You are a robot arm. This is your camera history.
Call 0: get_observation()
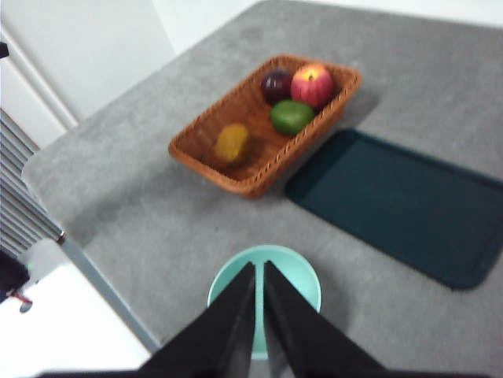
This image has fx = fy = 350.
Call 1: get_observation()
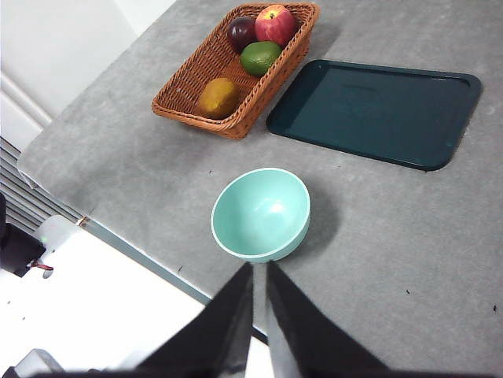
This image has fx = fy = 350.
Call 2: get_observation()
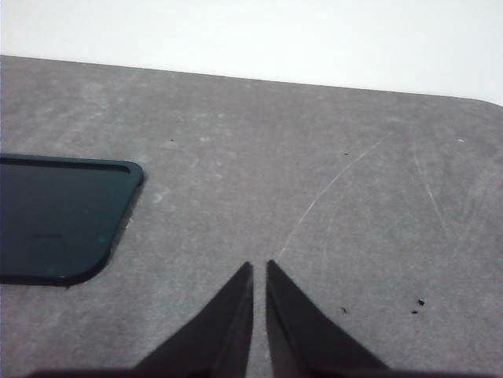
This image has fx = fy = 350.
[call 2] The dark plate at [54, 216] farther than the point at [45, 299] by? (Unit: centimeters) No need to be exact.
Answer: Looks like 6 centimeters.
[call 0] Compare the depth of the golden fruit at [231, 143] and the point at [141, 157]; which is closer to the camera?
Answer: That's the golden fruit at [231, 143].
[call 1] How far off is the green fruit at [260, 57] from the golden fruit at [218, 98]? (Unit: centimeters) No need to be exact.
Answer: approx 10 centimeters
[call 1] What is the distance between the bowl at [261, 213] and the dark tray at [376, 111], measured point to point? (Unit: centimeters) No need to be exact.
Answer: About 22 centimeters.
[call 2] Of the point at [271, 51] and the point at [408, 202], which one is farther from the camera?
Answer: The point at [271, 51] is the more distant one.
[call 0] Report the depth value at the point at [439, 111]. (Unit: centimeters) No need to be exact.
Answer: 55 centimeters or so.
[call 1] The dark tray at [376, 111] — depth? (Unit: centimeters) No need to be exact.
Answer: Roughly 50 centimeters.
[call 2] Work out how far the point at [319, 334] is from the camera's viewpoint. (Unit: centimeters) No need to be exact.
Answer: Roughly 8 centimeters.
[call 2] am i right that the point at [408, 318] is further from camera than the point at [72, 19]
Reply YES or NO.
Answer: NO
